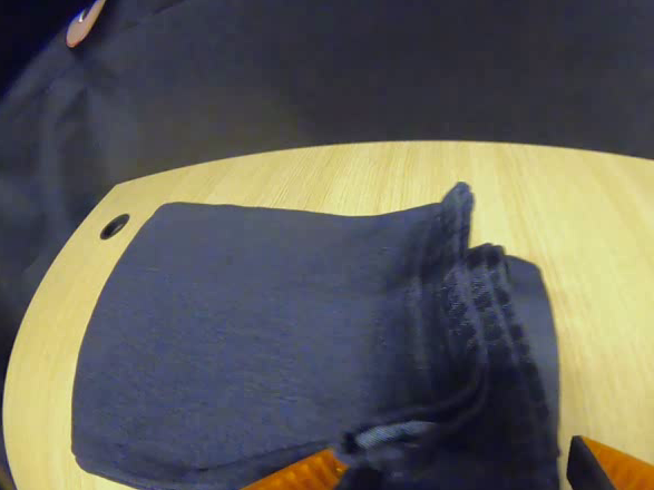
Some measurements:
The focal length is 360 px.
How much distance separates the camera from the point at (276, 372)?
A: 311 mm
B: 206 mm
B: 206 mm
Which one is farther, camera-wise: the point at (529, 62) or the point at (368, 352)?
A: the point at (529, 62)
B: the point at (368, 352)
A: the point at (529, 62)
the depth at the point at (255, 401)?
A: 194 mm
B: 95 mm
A: 194 mm
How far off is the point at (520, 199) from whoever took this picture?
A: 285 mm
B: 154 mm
A: 285 mm
